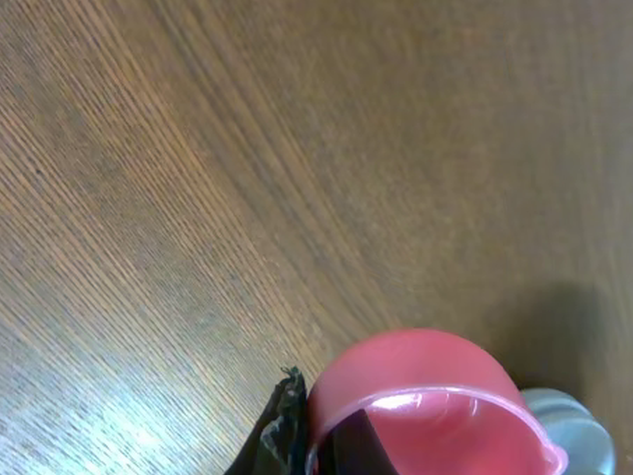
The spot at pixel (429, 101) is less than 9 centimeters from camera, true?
no
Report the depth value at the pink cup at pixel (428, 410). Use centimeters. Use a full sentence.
Relative to the camera, the pink cup at pixel (428, 410) sits at a depth of 9.8 centimeters.
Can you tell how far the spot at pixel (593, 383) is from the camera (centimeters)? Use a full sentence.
The camera sees the spot at pixel (593, 383) at a depth of 33.6 centimeters.
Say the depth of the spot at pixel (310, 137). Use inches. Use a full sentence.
The estimated depth of the spot at pixel (310, 137) from the camera is 7.7 inches.
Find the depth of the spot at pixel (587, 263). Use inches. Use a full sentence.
In this image, the depth of the spot at pixel (587, 263) is roughly 11.4 inches.
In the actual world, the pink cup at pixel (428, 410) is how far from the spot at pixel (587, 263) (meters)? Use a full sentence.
Between the pink cup at pixel (428, 410) and the spot at pixel (587, 263), the distance is 0.244 meters.
